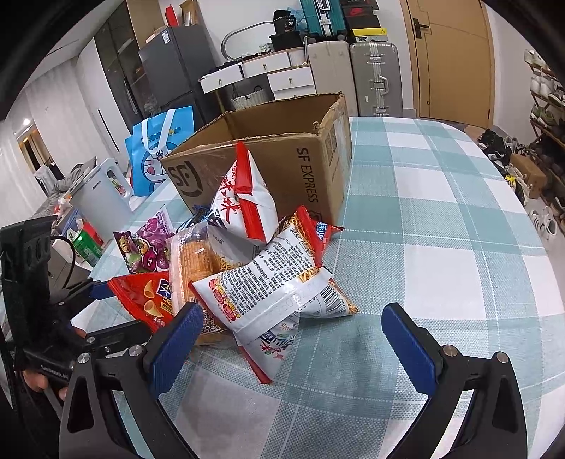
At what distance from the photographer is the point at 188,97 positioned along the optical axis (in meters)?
1.599

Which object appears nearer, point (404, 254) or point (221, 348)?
point (221, 348)

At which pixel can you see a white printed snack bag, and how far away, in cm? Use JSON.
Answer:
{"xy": [275, 290], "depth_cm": 11.3}

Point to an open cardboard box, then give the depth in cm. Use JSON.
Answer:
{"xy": [283, 155], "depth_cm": 16.1}

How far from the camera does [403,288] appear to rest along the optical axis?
0.504 feet

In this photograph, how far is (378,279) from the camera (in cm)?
16.5

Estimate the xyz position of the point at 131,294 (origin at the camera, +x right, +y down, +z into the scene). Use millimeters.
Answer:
(-125, 39, 131)

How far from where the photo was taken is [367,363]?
12.4 centimetres

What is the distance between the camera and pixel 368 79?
1.215 metres

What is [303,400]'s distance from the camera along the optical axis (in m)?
0.115

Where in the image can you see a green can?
(87, 244)

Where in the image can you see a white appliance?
[99, 191]

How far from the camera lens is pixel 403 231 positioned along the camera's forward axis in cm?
19.2

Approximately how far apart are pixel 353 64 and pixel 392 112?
494 mm

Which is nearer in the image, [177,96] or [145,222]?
[145,222]

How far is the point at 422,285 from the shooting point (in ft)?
0.495

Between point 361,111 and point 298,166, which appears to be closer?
point 298,166

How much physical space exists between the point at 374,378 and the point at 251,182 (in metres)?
0.157

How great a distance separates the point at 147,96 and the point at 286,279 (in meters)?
3.008

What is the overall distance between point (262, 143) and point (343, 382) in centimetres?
18.4

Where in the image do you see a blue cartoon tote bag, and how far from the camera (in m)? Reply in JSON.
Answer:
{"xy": [159, 148], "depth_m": 0.497}

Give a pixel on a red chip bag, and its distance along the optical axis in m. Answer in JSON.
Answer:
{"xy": [145, 293], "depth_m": 0.142}

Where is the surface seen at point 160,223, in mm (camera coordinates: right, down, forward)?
(-153, -25, 217)
